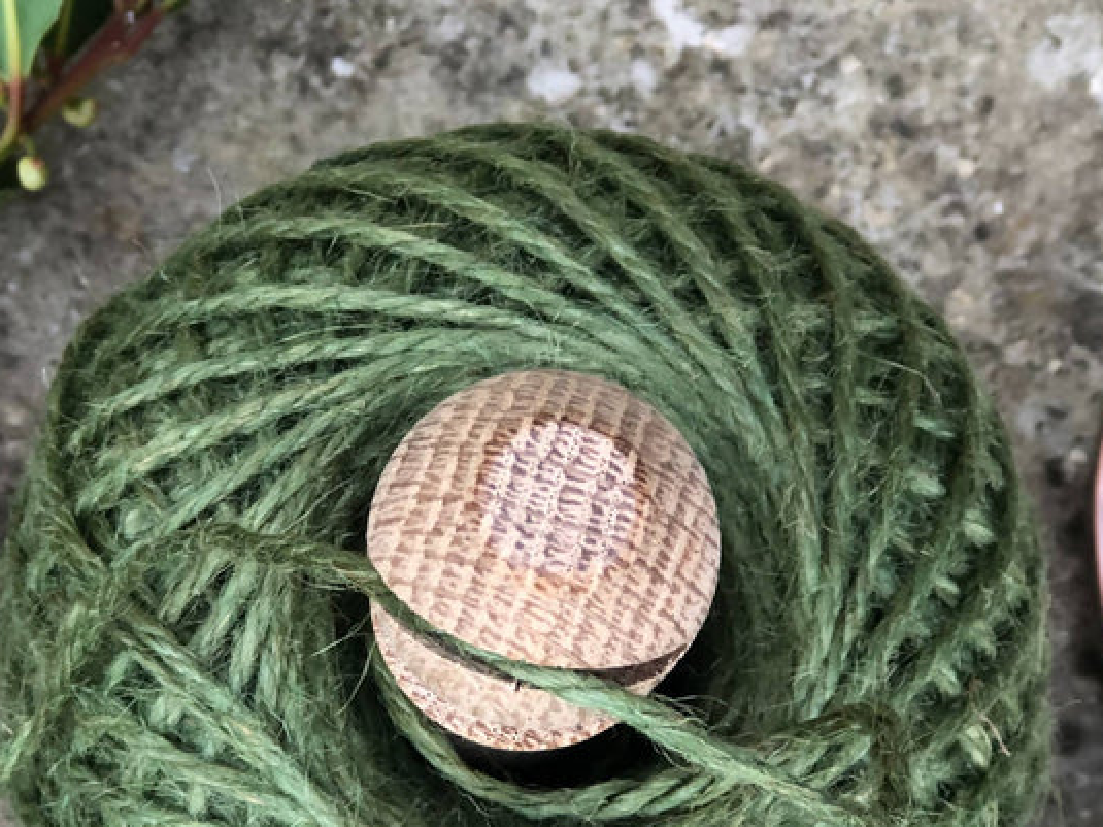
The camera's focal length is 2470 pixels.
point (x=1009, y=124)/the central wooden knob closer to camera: The central wooden knob.
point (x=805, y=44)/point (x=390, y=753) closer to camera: Point (x=390, y=753).
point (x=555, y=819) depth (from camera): 9.0 inches.
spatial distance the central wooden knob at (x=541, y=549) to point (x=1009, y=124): 4.3 inches.
